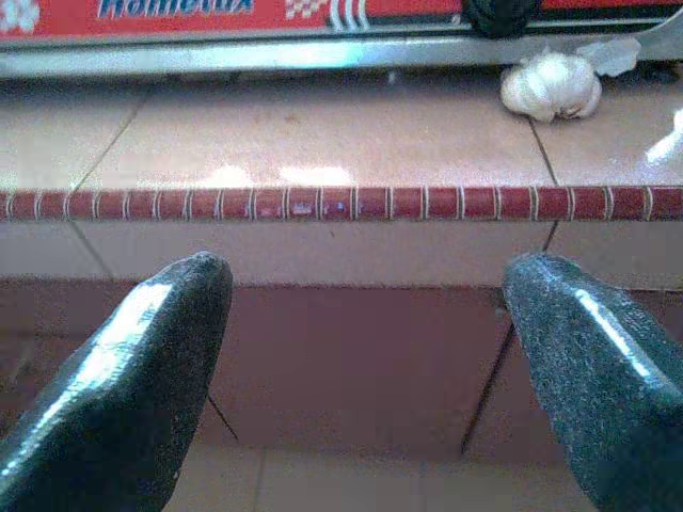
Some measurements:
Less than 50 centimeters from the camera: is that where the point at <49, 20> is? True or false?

True

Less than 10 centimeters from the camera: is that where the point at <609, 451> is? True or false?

True

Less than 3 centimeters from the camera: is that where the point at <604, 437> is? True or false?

False

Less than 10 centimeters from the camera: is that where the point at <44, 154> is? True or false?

False

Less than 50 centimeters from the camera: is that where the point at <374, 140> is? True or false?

True

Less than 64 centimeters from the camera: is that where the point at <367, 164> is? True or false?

True

